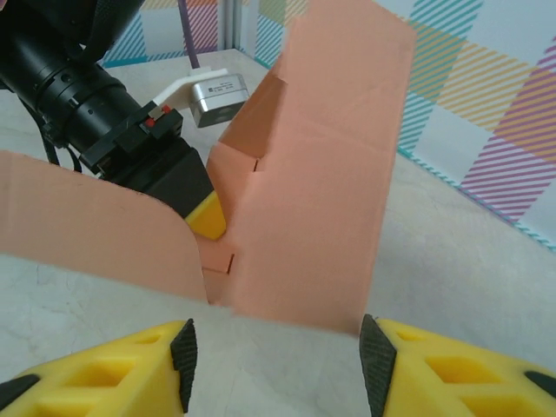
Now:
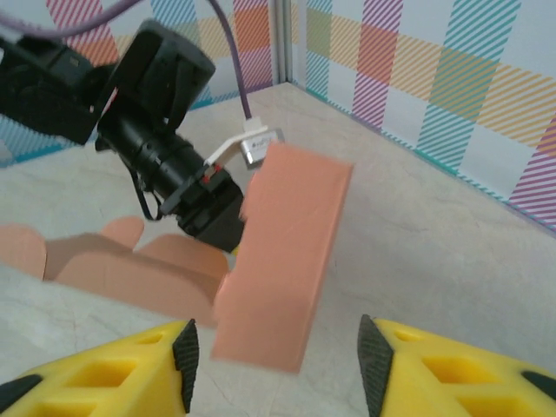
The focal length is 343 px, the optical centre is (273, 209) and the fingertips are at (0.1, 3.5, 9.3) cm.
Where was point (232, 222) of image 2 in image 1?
[182, 185]
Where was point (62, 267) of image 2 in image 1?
out of view
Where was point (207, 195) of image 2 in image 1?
[151, 143]
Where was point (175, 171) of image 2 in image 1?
[101, 117]
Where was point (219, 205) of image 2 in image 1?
[164, 163]
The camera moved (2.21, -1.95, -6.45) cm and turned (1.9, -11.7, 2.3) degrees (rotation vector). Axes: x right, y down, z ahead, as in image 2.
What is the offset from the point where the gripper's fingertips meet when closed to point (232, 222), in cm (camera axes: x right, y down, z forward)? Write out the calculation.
Same point in image 1: (182, 185)
Lens distortion: small
Without the rotation = (182, 185) rotated by (-1.9, 11.7, -2.3) degrees = (254, 199)
Shift in y = 199 - 222 = -23 px
Pixels from centre = 199 - 209 = -10 px
Depth = (focal length * move down - pixels from centre * move ahead) / shift = (343 * (-1.95) - (-10) * (-6.45)) / (-23) = (-668.85 - 64.5) / (-23) = -733.35 / (-23) = 31.9 cm
Right of the camera = (x - centre x) * depth / focal length = (232 - 273) * 31.9 / 343 = -3.8 cm
Down from the camera = (y - centre y) * depth / focal length = (222 - 209) * 31.9 / 343 = 1.2 cm
Offset = (right, down, depth) - fingertips = (-3.8, 1.2, 31.9) - (0.1, 3.5, 9.3) = (-3.9, -2.3, 22.6) cm
Between the fingers? no
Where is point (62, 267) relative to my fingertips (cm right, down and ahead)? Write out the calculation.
Same point in image 1: out of view, so can't triangulate
Depth by eye ~ 17.3 cm
Right of the camera ~ -10.8 cm
Down from the camera ~ 2.9 cm
Offset = (right, down, depth) - fingertips = (-10.8, 2.9, 17.3) - (0.1, 3.5, 9.3) = (-10.9, -0.6, 8.0) cm
Between the fingers? no
